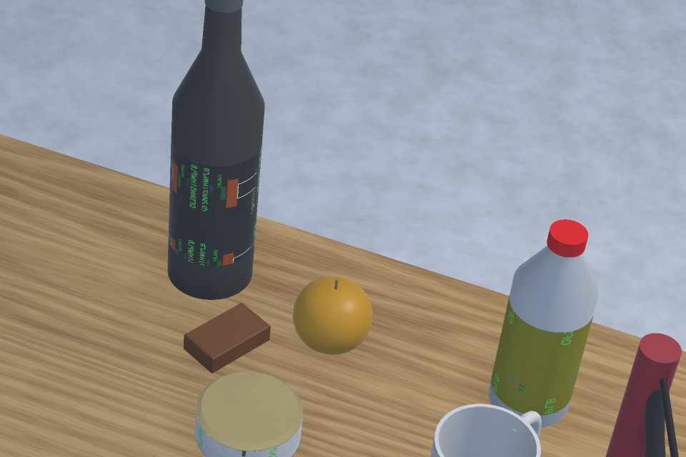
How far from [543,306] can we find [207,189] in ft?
0.968

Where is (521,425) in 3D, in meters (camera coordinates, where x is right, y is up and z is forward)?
(0.135, -0.149, 1.202)

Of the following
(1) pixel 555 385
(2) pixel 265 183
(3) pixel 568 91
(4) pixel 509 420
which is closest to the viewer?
(4) pixel 509 420

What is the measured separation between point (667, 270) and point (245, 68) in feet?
4.364

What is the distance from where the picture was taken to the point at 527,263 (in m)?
1.256

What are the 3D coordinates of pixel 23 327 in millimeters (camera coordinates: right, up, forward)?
(-272, -84, 1353)

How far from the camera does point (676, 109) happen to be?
9.162 ft

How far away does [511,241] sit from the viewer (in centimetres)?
247.9

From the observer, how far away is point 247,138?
1.297m

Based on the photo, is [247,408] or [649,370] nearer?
[649,370]

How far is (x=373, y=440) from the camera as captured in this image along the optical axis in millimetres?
1291

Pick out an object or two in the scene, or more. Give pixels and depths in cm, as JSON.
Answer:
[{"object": "block", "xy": [226, 338], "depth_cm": 133.9}, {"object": "bottle", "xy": [546, 327], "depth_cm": 124.5}]

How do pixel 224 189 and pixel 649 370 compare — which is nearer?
pixel 649 370

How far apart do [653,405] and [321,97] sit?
1803 mm

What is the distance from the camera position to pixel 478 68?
2834mm

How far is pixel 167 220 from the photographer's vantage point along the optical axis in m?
1.475

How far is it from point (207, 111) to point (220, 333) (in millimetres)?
195

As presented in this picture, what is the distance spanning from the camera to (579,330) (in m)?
1.254
